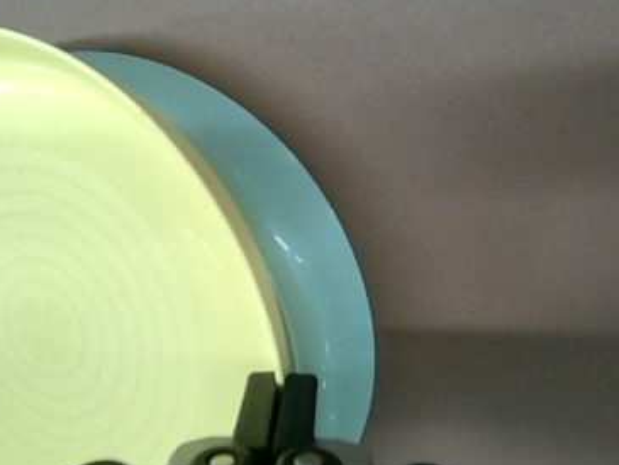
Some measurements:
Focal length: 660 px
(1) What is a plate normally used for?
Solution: A plate is normally used for serving and eating food.
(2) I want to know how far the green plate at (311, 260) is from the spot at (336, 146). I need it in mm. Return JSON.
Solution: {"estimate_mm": 33}
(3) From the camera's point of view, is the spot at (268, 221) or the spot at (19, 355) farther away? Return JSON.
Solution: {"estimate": "spot at (19, 355)"}
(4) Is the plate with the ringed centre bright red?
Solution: No, the plate with the ringed centre is pale yellow-green.
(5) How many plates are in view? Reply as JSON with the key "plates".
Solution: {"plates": 2}
